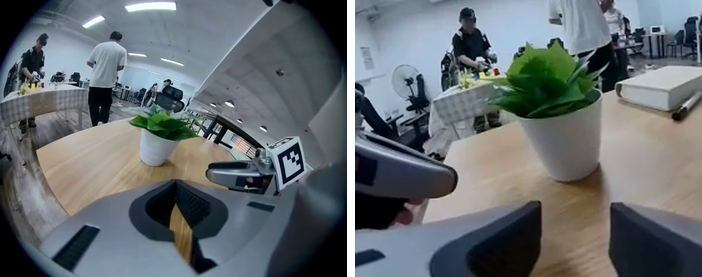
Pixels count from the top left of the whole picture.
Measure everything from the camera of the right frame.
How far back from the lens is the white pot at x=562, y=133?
19.7 cm.
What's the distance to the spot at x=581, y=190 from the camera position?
22.3 cm.
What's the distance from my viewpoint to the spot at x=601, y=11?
124.4 cm.
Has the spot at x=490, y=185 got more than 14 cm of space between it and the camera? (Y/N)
Y.
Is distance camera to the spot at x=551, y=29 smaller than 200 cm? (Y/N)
N.
